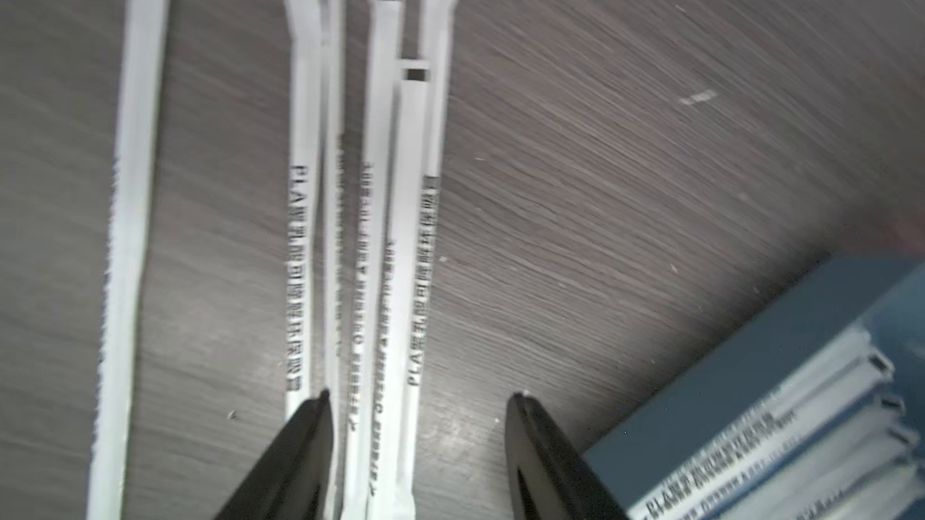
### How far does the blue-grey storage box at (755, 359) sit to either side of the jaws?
17.3 cm to the right

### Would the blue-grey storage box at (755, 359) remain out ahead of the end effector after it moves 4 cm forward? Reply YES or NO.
YES

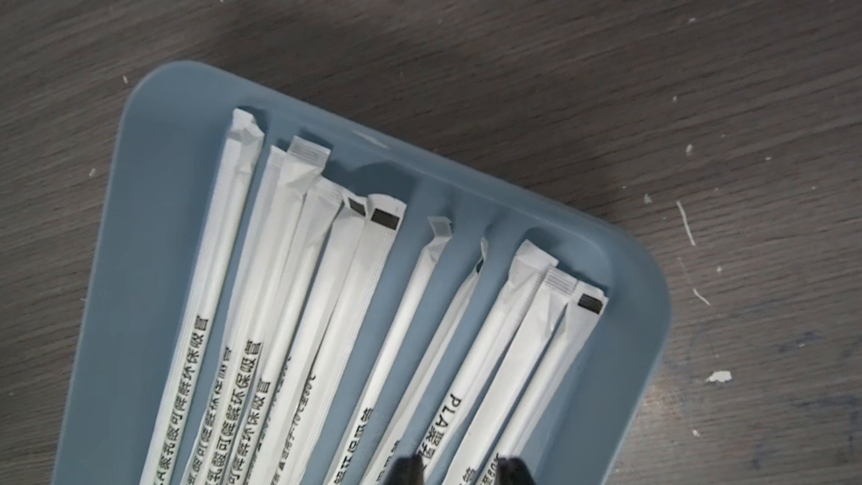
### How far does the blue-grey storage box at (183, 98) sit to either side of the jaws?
10.0 cm to the left

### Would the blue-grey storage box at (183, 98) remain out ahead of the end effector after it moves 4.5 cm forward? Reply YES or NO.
YES

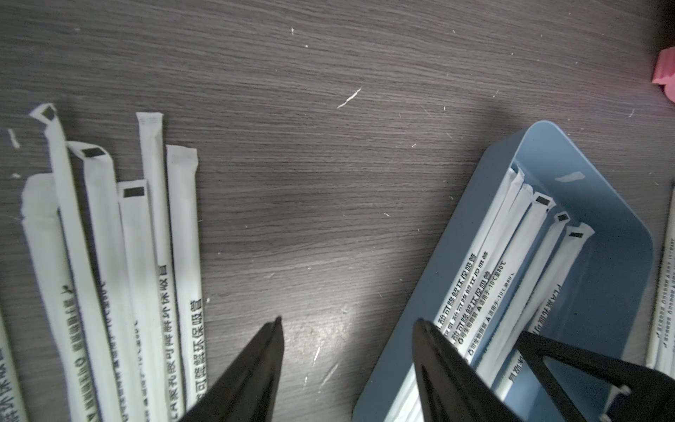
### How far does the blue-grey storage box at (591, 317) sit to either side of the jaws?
23.3 cm to the right

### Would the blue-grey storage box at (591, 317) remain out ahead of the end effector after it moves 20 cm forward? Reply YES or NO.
NO

